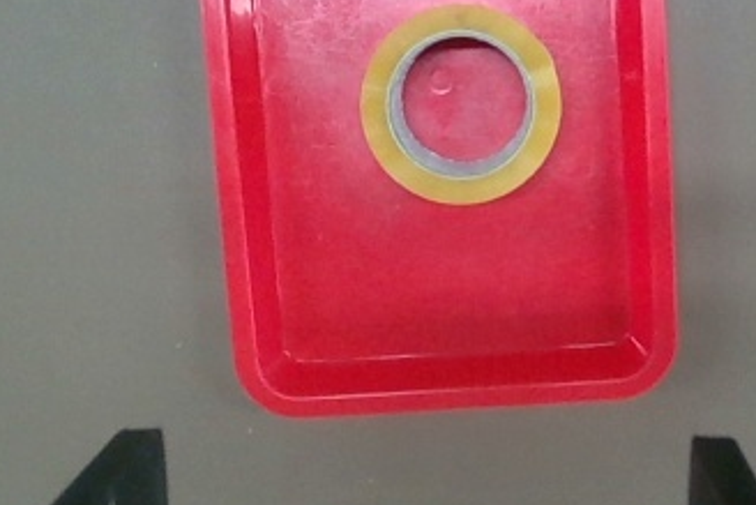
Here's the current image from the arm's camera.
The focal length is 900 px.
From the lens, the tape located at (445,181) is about 502 mm away.
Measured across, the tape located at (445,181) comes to 113 mm.
